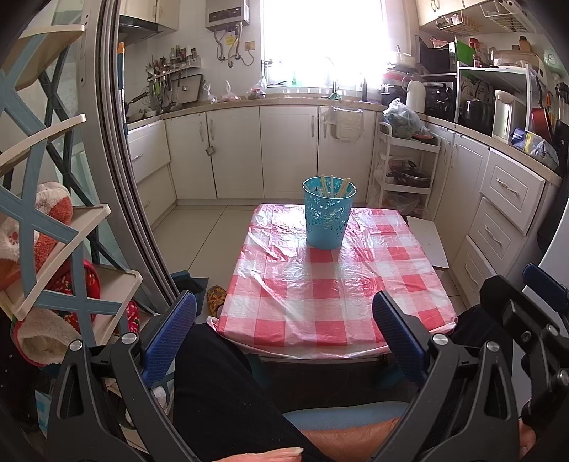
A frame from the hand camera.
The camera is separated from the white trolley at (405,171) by 46in.
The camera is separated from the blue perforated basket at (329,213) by 19in.
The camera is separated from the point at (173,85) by 57in.
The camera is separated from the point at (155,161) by 50in.
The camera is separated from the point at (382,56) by 50in.
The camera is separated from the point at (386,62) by 49in.
